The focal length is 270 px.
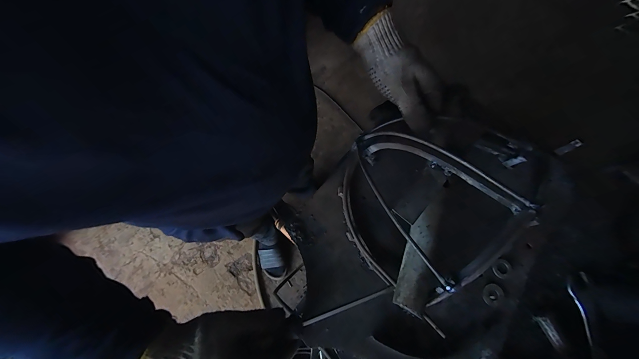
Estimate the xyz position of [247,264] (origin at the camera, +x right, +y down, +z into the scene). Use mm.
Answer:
(-307, 363, 1167)

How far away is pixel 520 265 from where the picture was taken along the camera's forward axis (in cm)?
36.6

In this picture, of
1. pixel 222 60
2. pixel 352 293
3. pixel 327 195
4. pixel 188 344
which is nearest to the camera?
pixel 222 60

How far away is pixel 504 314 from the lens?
344mm

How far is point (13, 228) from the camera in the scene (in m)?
0.165

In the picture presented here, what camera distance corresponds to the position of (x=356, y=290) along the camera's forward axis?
34.2cm

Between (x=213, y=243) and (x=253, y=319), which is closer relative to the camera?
(x=253, y=319)

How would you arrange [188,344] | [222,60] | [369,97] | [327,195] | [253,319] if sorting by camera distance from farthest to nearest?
1. [369,97]
2. [327,195]
3. [253,319]
4. [188,344]
5. [222,60]

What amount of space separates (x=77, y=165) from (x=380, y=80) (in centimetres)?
28.6

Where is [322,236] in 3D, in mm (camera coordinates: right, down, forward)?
(5, 75, 364)

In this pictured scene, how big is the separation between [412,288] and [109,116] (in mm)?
290

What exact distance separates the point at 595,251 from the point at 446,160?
0.307 metres

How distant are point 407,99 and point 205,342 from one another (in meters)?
0.330

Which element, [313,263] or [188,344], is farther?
[313,263]

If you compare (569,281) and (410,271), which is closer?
(410,271)

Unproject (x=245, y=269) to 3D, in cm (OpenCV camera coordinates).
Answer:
(-31.4, 37.9, 116.0)

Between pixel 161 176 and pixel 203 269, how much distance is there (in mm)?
1085

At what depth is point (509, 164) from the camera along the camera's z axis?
1.239 ft

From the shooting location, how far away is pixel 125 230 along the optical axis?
121.6 cm

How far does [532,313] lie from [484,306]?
77mm

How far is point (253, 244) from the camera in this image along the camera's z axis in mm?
1198

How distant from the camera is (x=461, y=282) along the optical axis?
0.858 ft

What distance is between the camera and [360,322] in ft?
1.094
